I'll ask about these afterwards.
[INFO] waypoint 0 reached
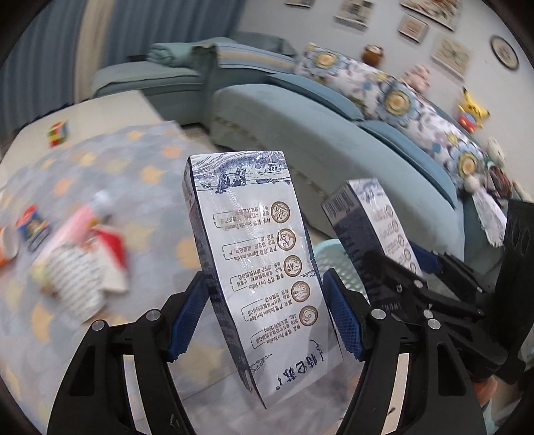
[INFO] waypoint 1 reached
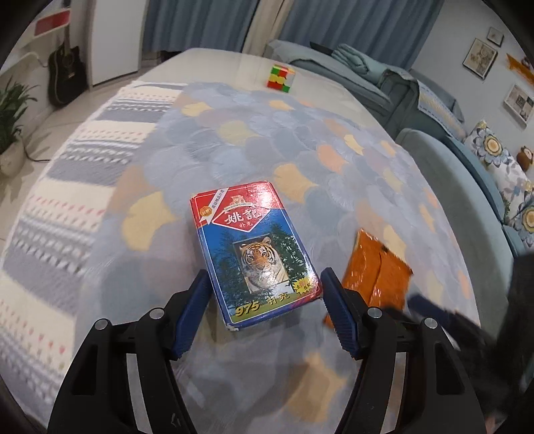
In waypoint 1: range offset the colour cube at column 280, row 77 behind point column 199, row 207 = 26.4 cm
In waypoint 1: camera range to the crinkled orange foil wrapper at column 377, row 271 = 17.7 cm
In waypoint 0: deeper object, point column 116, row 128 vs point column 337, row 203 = point column 116, row 128
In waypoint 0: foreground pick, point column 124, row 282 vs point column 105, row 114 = point column 124, row 282
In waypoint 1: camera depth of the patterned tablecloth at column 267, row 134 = 25.4 cm
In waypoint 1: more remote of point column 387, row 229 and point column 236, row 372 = point column 387, row 229
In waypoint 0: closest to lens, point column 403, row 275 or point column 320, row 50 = point column 403, row 275
